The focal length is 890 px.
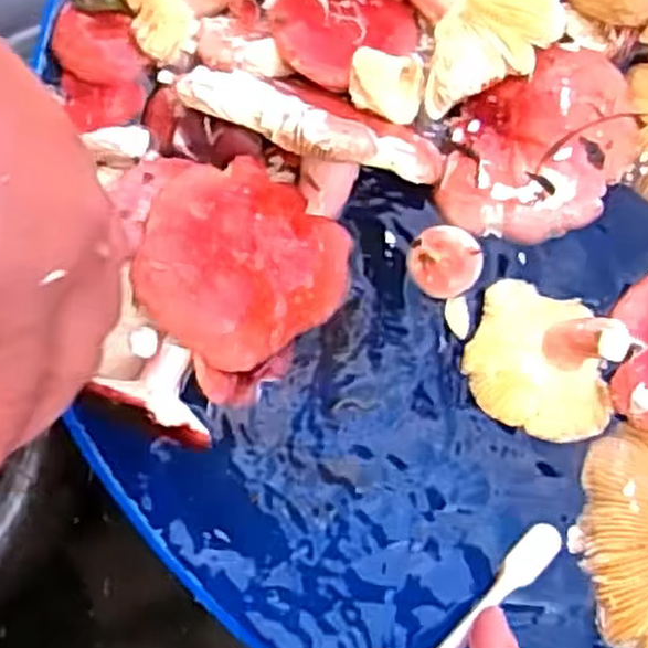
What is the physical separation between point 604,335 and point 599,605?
0.103 meters

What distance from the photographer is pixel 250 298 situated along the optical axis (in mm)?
360

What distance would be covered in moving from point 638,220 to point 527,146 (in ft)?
0.192

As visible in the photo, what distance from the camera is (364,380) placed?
0.367 metres

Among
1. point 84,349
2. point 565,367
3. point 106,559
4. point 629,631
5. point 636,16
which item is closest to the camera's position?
point 84,349

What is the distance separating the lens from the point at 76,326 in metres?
0.282

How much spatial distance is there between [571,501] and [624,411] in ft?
0.137

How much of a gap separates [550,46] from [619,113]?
0.044m

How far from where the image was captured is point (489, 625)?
0.966 ft

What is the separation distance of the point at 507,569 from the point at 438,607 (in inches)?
1.44

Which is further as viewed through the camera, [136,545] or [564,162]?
[136,545]

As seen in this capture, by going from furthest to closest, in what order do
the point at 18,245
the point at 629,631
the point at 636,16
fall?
the point at 636,16, the point at 629,631, the point at 18,245

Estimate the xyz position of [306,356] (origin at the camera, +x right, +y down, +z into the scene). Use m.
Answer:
(-0.007, 0.014, 0.379)

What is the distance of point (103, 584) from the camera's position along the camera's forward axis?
55.4cm

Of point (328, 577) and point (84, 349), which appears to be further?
point (328, 577)

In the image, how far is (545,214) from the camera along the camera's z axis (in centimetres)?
38.0

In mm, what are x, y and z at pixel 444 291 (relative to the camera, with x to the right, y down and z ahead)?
(51, -14, 377)

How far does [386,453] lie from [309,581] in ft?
0.192

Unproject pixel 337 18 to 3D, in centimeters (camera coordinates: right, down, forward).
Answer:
(0.7, -14.3, 42.3)

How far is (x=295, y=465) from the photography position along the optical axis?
0.357 metres

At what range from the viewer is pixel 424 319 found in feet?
1.237

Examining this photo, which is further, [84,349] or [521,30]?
[521,30]

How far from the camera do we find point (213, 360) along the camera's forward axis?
363mm
